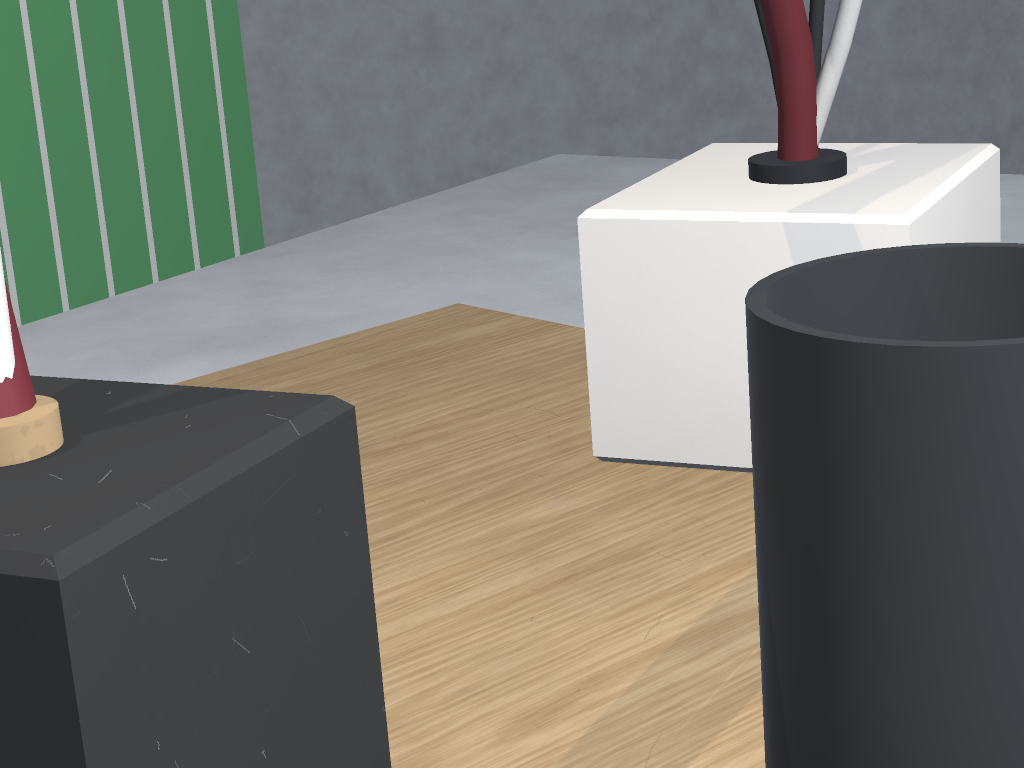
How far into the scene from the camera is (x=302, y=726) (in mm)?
263

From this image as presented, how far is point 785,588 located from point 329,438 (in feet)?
0.31

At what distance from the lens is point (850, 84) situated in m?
4.49

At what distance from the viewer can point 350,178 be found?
12.865 ft

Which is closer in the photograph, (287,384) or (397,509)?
(397,509)

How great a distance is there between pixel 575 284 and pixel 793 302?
41.3 cm

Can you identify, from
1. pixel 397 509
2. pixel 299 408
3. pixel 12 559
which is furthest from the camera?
pixel 397 509

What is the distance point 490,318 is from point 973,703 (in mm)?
414

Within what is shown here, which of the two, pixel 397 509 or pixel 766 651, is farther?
pixel 397 509

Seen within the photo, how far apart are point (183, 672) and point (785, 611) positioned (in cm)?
12.3

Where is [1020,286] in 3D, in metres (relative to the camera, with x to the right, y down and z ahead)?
(0.090, -0.017, 0.353)

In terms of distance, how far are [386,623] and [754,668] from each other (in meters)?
0.09

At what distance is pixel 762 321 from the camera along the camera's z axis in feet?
1.04

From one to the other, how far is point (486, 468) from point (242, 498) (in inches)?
11.91

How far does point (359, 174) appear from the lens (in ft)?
12.89

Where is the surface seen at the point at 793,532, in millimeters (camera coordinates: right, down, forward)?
(45, 24, 320)

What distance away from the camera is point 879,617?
0.31 metres

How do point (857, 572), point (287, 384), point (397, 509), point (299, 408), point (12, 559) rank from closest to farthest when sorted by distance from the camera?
point (12, 559), point (299, 408), point (857, 572), point (397, 509), point (287, 384)

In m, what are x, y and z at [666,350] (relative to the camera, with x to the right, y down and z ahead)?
(0.041, -0.009, 0.526)

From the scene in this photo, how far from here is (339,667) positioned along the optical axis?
271 mm

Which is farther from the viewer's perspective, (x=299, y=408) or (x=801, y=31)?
(x=801, y=31)

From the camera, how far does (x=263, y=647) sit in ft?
0.83

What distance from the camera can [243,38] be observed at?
147.70 inches
